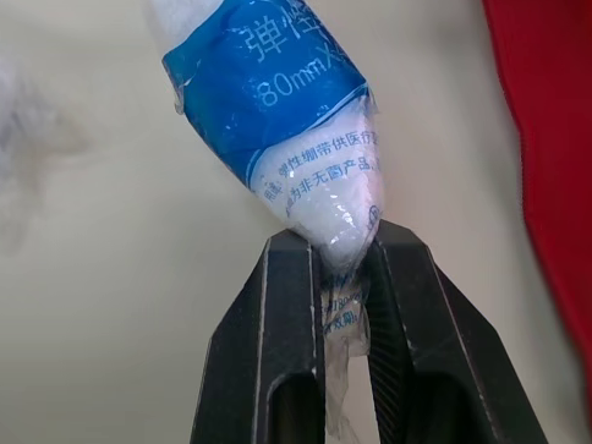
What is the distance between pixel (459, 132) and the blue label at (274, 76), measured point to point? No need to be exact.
I'd say 7 centimetres.
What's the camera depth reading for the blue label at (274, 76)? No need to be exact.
The camera is 9 centimetres from the blue label at (274, 76).
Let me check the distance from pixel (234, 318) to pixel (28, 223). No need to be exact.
7 centimetres
